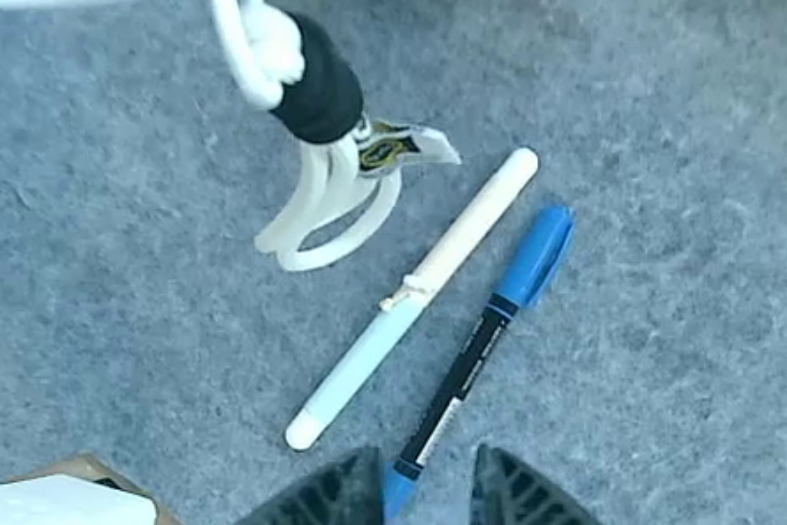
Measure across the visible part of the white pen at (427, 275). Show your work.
Real span ≈ 14.4 cm
Endpoints: (289, 445), (530, 151)
Span in the image = √((530 − 289)² + (445 − 151)²) = 380 px
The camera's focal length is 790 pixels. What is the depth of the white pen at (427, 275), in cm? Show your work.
Depth = focal length × real span / span in the image = 790 × 14.4 / 380 = 29.9 cm
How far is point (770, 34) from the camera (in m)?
0.31
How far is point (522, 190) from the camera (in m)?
0.31
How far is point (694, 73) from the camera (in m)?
0.31
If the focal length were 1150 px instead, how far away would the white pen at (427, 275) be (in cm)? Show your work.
Depth = focal length × real span / span in the image = 1150 × 14.4 / 380 = 43.6 cm
